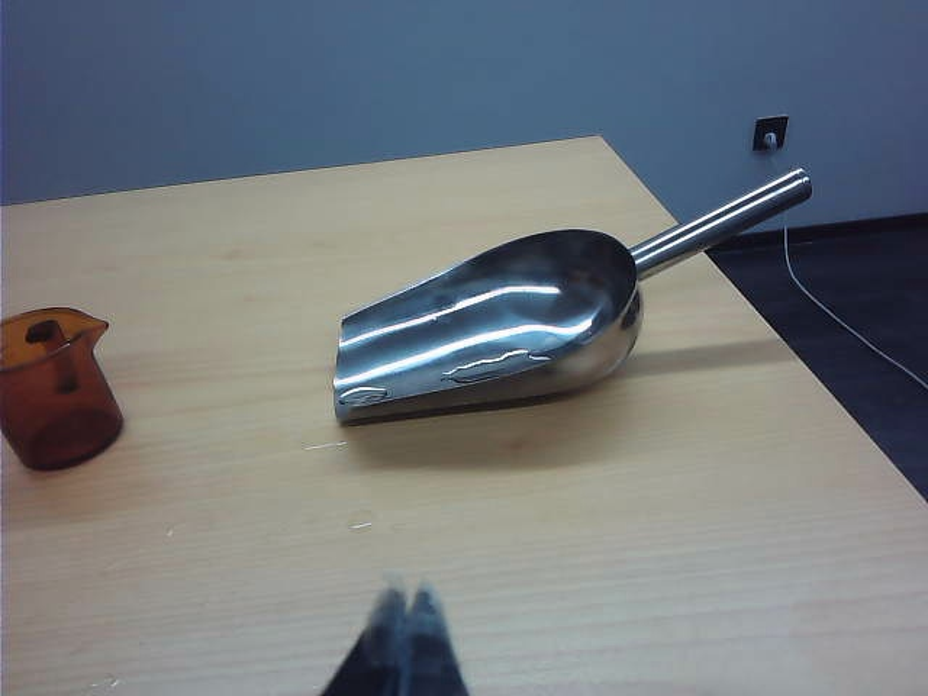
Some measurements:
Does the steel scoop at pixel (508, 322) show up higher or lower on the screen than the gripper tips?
In the image, the steel scoop at pixel (508, 322) appears higher than the gripper tips.

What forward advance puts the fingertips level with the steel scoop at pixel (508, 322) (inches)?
About 9.8 inches along the axis.

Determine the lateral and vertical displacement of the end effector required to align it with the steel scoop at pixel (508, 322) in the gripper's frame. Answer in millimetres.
It's 23 millimetres right and 94 millimetres down.

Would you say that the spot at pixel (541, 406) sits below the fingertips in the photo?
No.

